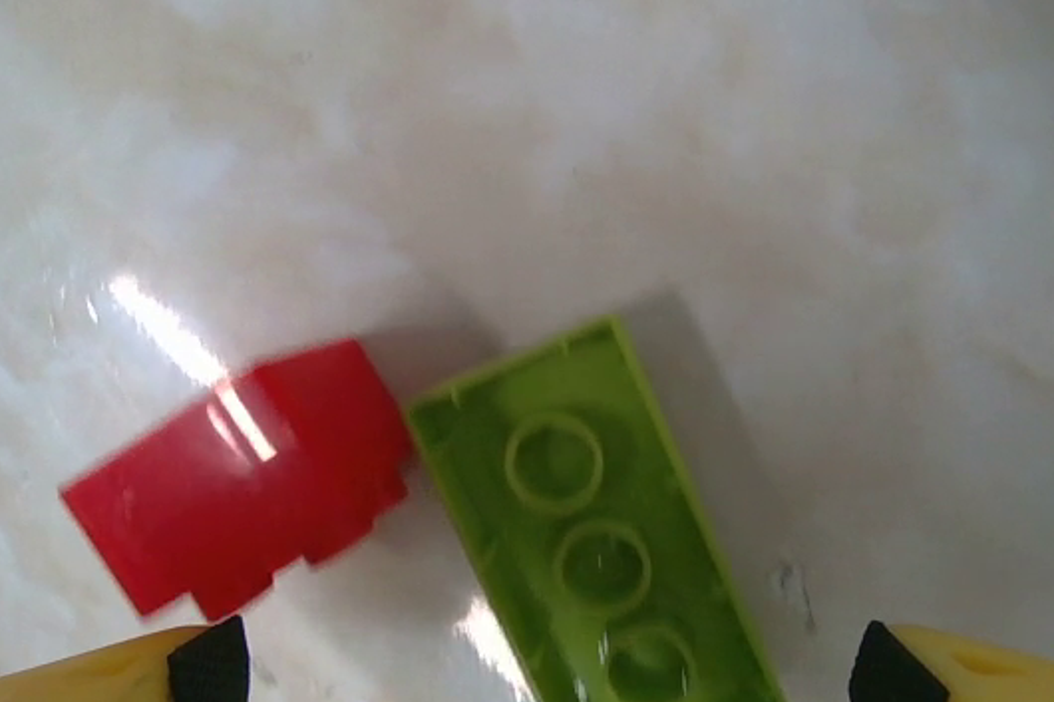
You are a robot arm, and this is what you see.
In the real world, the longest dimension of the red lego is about 42 mm.
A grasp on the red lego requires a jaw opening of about 22 mm.
